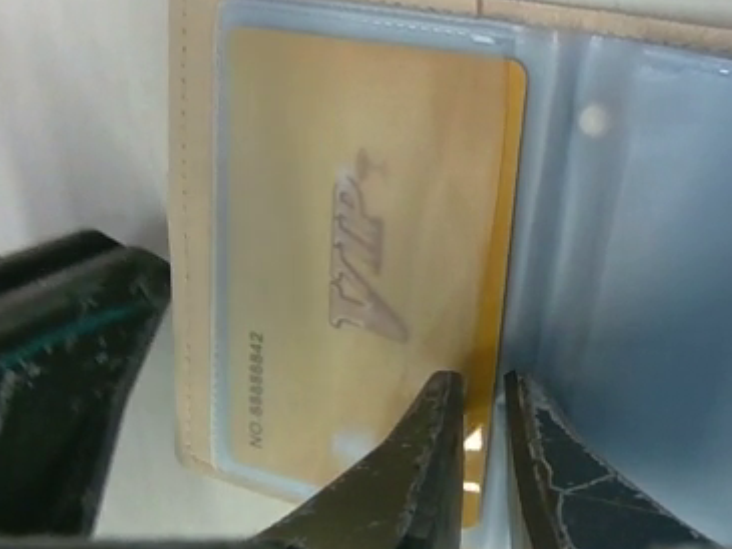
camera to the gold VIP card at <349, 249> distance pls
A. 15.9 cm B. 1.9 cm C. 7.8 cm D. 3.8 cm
A.

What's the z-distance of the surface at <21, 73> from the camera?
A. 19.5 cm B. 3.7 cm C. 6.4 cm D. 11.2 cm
A.

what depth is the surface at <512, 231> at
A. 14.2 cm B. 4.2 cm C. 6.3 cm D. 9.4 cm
A.

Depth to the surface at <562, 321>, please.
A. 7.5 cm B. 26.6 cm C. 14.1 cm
C.

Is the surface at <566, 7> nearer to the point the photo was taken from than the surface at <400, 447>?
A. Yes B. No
B.

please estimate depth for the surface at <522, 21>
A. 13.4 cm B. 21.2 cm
A.

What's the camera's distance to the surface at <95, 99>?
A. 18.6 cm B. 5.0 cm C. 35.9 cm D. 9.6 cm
A.

